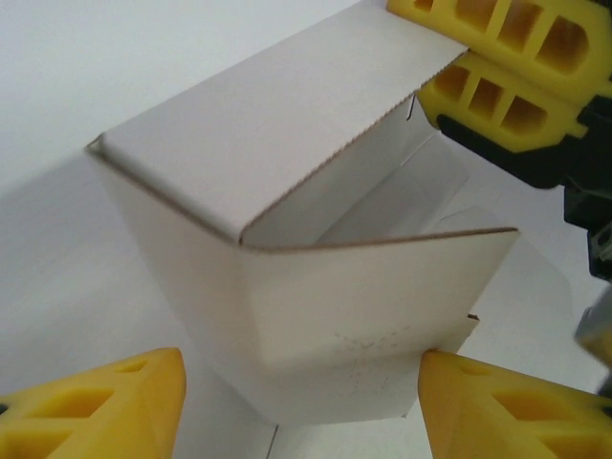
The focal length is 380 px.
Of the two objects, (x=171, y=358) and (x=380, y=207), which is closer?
(x=171, y=358)

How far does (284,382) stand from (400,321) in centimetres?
3.3

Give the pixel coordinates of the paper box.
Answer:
(287, 249)

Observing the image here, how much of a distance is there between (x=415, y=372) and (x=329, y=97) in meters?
0.077

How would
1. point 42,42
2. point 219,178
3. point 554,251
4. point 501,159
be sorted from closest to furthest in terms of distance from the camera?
1. point 219,178
2. point 501,159
3. point 42,42
4. point 554,251

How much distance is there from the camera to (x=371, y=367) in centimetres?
9.6

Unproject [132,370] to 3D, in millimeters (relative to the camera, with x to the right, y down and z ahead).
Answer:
(-36, 30, 79)

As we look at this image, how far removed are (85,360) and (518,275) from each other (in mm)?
224

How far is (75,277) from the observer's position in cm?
15.5

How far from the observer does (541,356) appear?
0.195 metres

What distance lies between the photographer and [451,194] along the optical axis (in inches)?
9.25

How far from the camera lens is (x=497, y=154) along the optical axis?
0.385 ft

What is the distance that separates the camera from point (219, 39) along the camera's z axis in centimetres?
24.7

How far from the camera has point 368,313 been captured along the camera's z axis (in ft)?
0.246

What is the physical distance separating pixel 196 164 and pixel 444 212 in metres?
0.194

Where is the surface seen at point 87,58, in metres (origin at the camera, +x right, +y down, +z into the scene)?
(-0.121, -0.096, 0.208)

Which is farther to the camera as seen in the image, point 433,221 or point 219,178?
point 433,221

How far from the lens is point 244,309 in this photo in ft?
0.229
